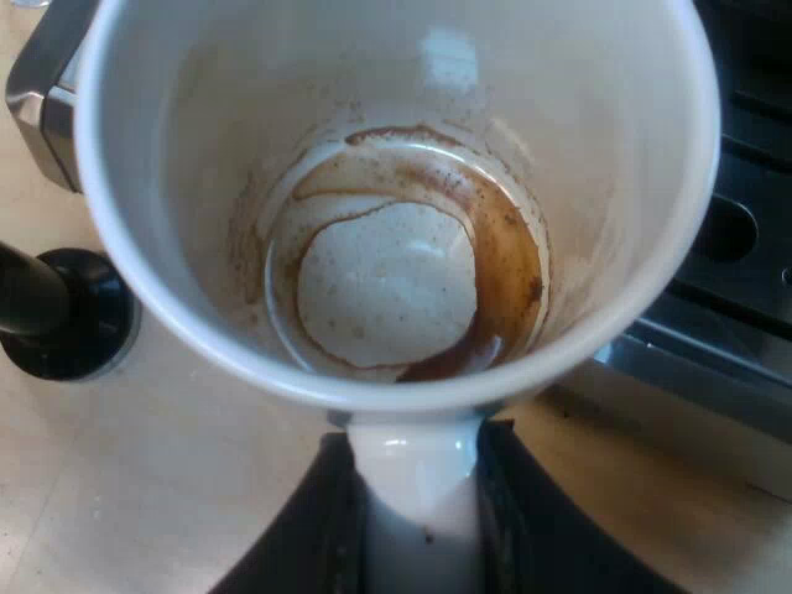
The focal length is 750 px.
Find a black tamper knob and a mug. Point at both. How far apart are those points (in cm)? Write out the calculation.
Black tamper knob: at (62, 316), depth ≈ 26.3 cm
Mug: at (384, 285), depth ≈ 16.0 cm
Difference across the image ≈ 11.4 cm
Depth difference = 26.3 - 16.0 = 10.3 cm
Distance = √(difference across the image² + depth difference²) = √(11.4² + 10.3²) = 15.4 cm
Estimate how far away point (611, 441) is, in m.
0.267
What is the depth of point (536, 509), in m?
0.085
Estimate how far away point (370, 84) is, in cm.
14.4
